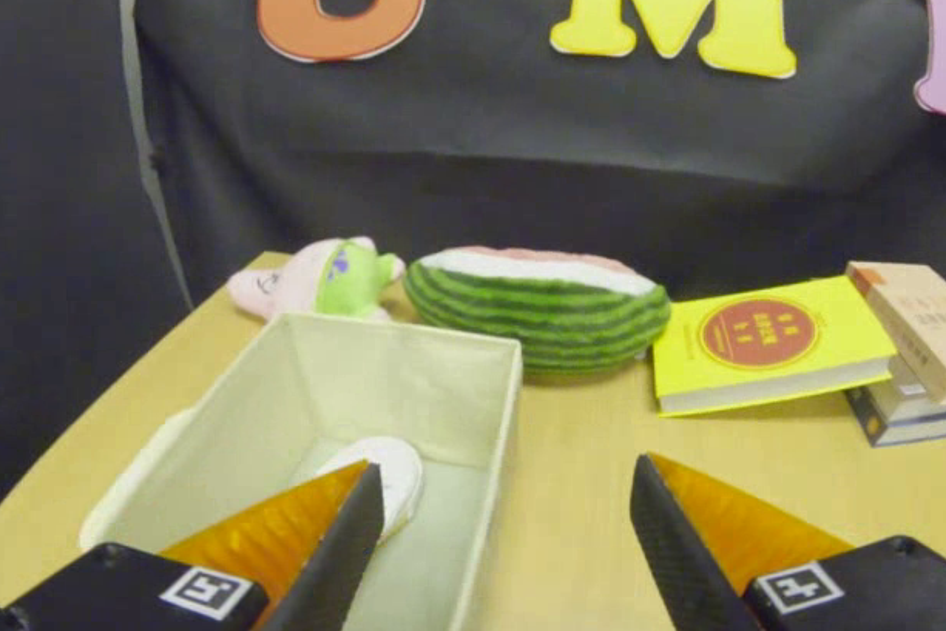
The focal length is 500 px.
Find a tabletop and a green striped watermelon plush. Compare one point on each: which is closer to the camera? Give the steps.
Tabletop: pixel (579, 573), depth ~ 31.5 cm
Green striped watermelon plush: pixel (540, 310), depth ~ 48.0 cm
Comparison: 31.5 < 48.0
Closer to the camera: tabletop
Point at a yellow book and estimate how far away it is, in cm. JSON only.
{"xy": [767, 341], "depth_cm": 48.8}
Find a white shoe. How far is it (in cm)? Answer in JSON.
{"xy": [394, 468], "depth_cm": 35.9}
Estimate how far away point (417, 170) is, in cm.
74.5
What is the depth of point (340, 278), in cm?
53.0
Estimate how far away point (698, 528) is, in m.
0.10
